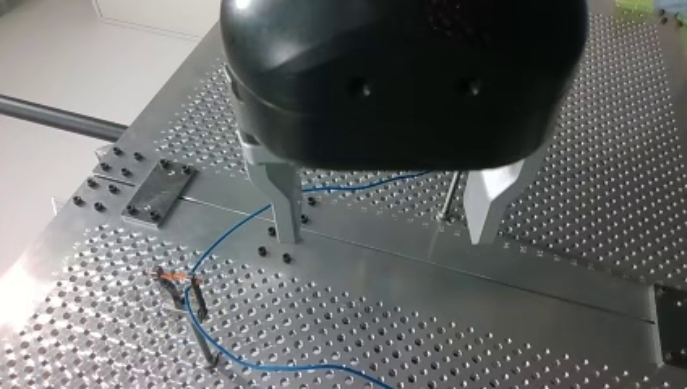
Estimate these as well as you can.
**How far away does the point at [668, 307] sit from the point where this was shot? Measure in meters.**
0.553

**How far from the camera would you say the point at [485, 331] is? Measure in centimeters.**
52.9

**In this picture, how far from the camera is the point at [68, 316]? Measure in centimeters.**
51.6

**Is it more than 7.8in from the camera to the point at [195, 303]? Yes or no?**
Yes

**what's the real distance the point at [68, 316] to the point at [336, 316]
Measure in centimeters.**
27.9

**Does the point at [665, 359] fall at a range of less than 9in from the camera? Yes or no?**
No

